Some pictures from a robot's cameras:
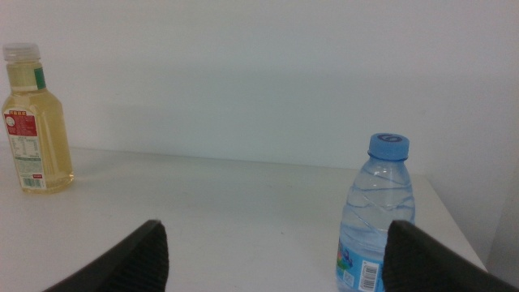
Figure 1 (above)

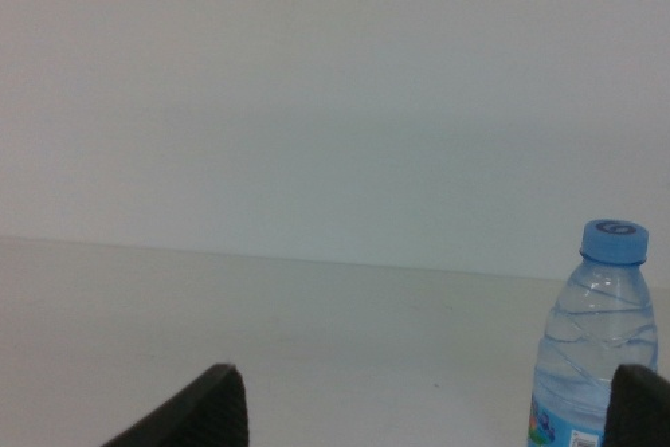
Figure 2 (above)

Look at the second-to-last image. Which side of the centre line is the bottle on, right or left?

left

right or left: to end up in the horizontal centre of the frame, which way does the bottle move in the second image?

left

